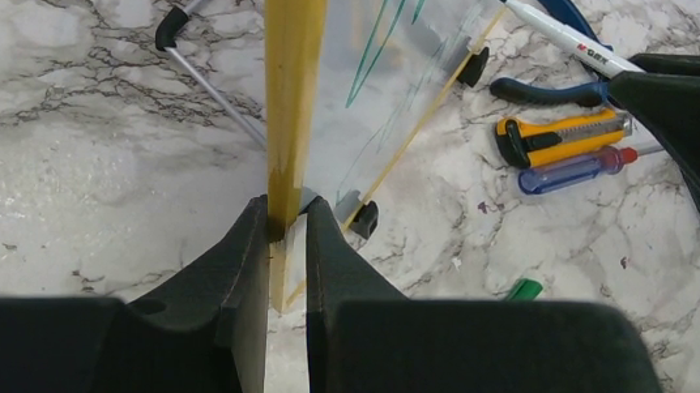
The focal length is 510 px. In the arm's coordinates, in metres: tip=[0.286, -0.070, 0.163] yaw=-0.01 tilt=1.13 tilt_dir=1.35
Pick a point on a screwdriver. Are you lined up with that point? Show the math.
Screwdriver: pixel (610, 159)
Where the gripper would land if it went straight down: (194, 232)
Offset right in the image ≈ 0.322 m
Offset up in the image ≈ 0.061 m
Image right, in the arm's axes = (cos(yaw), sin(yaw)) = (cos(-0.01), sin(-0.01)) = (1.000, -0.010)
Image up, in the arm's axes = (-sin(yaw), cos(yaw)) = (0.010, 1.000)
Move = offset right * image right + offset up * image up = 0.322 * (1.000, -0.010) + 0.061 * (0.010, 1.000) = (0.323, 0.058) m
Goal = tip + move = (0.286, -0.070) + (0.323, 0.058) = (0.609, -0.012) m
Length of the move = sqrt(0.323^2 + 0.058^2) = 0.328 m
Lined up (within 0.02 m)? 0.328 >= 0.02, so no
